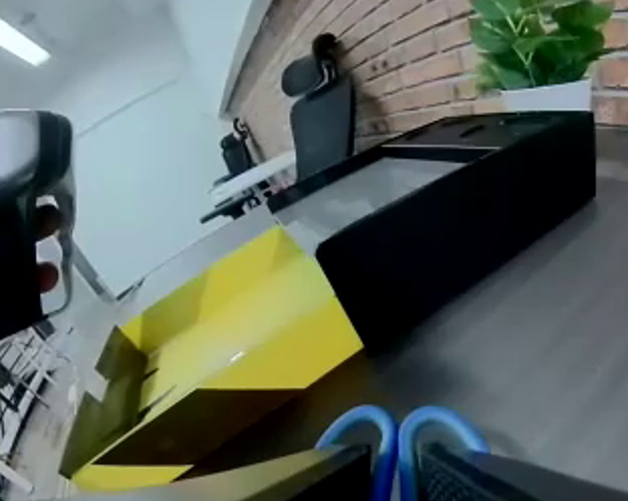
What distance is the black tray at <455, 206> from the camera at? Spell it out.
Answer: Sixteen centimetres.
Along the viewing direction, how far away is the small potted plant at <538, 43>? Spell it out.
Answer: Twenty-one centimetres.
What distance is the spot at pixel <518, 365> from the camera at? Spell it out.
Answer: Eleven centimetres.
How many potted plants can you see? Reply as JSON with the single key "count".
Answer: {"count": 1}
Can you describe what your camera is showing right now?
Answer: A tilted view of a grey tabletop with a yellow box, a black box and a plant in a white pot, with office chairs and a brick-patterned wall behind.
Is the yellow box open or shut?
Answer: Open
